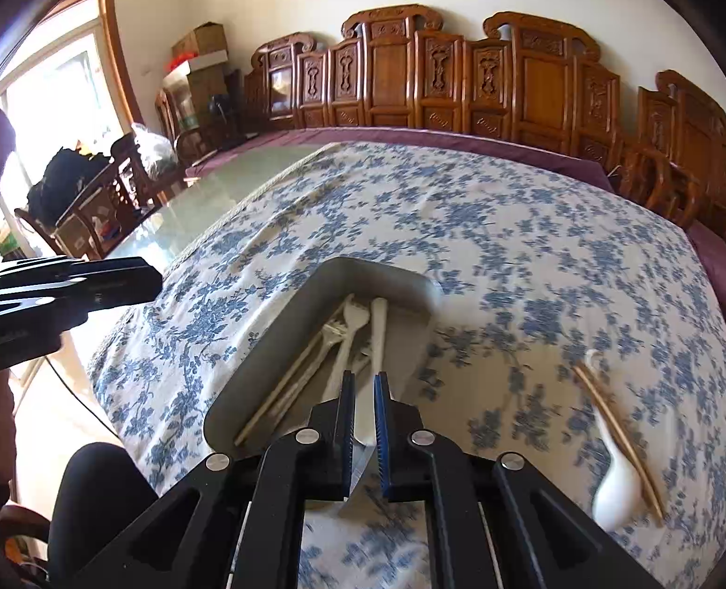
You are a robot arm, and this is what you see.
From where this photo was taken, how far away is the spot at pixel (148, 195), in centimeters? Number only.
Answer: 115
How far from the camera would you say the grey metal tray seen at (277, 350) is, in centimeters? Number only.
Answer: 24
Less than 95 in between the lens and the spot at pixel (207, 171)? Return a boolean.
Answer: True
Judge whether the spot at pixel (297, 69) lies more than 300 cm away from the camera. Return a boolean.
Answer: False
